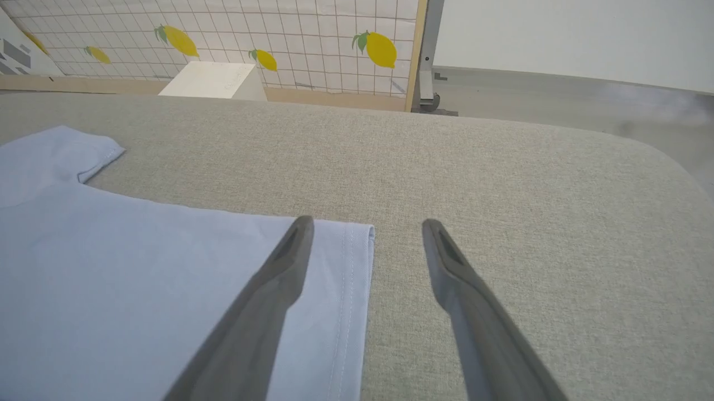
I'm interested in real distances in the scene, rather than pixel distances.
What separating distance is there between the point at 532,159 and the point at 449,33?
0.743 m

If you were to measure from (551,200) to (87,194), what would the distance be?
0.430 metres

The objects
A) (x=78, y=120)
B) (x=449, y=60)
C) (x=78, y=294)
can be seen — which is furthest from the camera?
(x=449, y=60)

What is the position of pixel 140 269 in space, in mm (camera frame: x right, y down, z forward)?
(-166, 54, 206)

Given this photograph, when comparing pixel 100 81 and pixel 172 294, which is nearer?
pixel 172 294

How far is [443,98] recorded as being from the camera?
0.922 meters

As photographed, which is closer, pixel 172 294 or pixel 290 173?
pixel 172 294

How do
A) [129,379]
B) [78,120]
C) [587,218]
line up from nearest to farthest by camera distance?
[129,379]
[587,218]
[78,120]

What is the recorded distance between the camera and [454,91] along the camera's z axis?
94.1 cm

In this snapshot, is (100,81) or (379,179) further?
(100,81)

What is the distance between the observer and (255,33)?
752 millimetres

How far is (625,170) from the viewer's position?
27.5 cm

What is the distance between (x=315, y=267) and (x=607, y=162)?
1.032ft

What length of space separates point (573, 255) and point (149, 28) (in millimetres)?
1114

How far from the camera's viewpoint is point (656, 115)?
861mm

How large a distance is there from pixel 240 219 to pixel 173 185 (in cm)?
8.9

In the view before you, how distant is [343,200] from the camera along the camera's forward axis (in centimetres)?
24.4

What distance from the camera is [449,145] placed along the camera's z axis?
0.293 metres

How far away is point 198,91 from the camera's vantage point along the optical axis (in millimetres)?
756

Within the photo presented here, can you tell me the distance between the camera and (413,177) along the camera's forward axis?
0.261m

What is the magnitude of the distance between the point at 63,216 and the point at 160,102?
18.9cm

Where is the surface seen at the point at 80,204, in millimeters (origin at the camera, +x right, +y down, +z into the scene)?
(-257, 4, 244)

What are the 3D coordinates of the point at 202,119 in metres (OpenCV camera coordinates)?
(-0.187, -0.096, 0.328)
